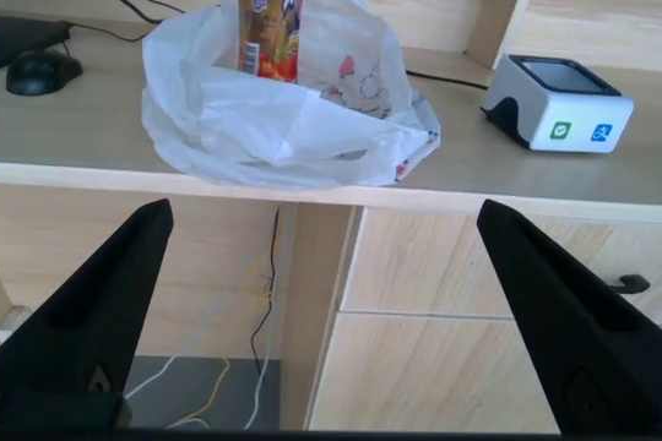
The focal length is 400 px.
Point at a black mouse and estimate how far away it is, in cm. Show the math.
Pixel: (42, 69)
Opposite edges: (7, 72), (81, 72)
Apparent size = 81 - 7 = 74 px
Physical size ≈ 7.7 cm
Distance = focal length * physical size / apparent size = 400 * 7.7 / 74 = 41.6 cm
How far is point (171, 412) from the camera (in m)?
1.108
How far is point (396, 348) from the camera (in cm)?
46.2
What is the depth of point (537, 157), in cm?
39.6
